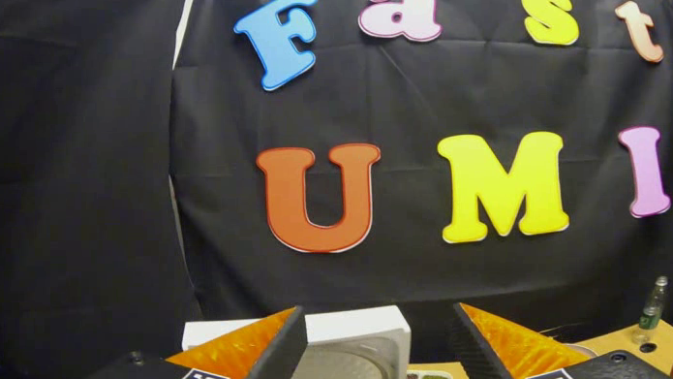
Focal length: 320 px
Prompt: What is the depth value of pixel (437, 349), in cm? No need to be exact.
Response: 65

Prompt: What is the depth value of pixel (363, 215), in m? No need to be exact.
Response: 0.71

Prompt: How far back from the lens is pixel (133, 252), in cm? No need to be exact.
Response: 61

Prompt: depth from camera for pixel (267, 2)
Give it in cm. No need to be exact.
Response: 76

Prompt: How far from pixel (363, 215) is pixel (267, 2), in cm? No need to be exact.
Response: 76

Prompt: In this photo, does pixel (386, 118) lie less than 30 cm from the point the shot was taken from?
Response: no

